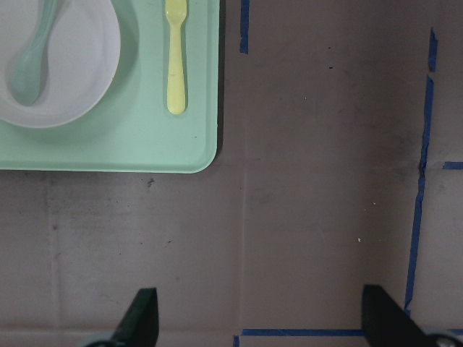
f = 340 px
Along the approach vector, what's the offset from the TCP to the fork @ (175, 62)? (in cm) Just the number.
26.8
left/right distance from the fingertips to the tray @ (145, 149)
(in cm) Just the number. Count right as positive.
-12.4
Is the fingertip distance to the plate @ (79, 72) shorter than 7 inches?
no
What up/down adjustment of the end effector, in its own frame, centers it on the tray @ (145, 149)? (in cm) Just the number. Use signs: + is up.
5.9
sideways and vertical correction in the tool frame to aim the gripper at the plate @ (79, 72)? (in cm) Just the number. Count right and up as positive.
(-19.9, 15.2)
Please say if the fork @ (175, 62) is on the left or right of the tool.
left
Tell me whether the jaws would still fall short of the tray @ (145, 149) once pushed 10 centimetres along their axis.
yes
